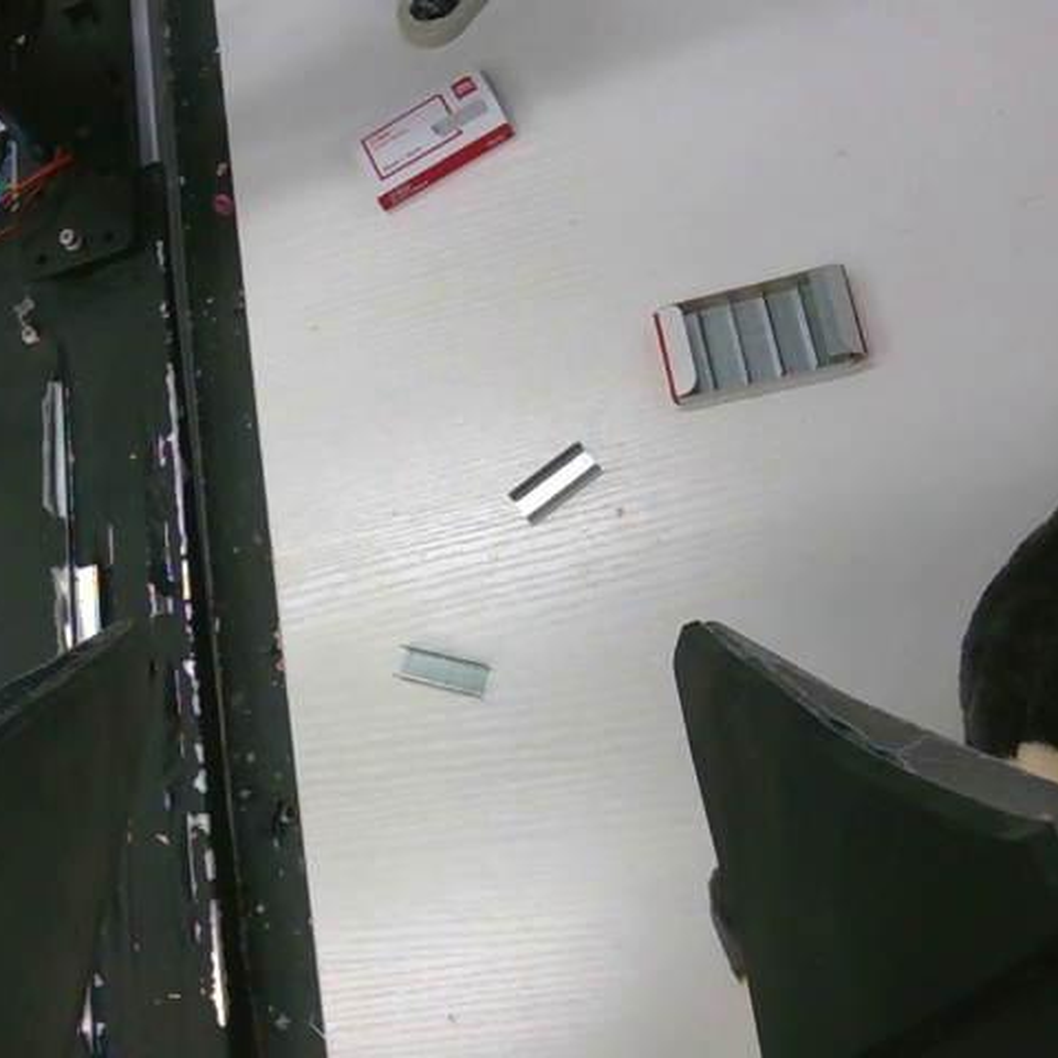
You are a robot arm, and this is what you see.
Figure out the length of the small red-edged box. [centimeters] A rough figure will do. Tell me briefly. 7 cm end to end.
